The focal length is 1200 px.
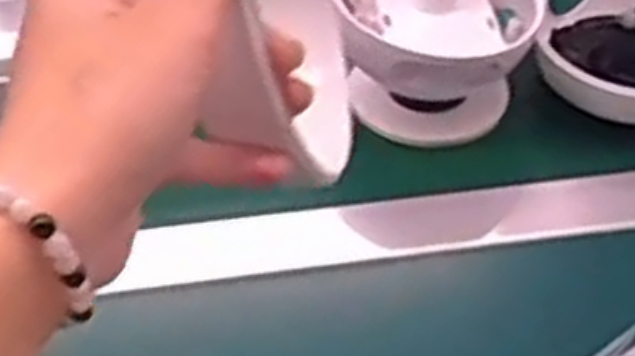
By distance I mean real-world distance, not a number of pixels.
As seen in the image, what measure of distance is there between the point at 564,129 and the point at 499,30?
0.251 ft

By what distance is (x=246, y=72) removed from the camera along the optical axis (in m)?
0.331

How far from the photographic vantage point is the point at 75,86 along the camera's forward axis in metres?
0.279

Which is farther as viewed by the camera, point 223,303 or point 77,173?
point 223,303

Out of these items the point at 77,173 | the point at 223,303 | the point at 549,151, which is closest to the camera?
the point at 77,173

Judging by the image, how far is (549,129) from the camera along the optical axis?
0.692 m

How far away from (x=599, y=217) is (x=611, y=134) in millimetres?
70

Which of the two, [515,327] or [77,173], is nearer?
[77,173]

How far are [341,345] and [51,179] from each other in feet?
1.147

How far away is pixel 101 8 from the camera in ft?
0.979

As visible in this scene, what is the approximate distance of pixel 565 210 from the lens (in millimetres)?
647

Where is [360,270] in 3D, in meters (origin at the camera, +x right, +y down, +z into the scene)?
(0.022, 0.047, 0.610)

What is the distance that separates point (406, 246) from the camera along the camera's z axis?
0.627 m

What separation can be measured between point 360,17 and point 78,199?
400 millimetres

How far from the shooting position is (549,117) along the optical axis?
0.696 m

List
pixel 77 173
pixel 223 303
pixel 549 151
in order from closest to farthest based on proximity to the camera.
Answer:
pixel 77 173 → pixel 223 303 → pixel 549 151

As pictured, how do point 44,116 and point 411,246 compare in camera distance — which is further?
point 411,246

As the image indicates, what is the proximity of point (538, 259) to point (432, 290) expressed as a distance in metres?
0.059

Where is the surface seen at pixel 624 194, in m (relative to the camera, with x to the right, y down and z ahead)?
(0.167, 0.009, 0.660)

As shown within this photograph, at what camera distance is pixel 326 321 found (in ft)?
1.965

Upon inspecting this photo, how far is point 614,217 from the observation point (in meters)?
0.647

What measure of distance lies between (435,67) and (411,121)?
3.04 inches

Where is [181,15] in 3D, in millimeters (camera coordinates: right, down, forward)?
(-34, -41, 298)
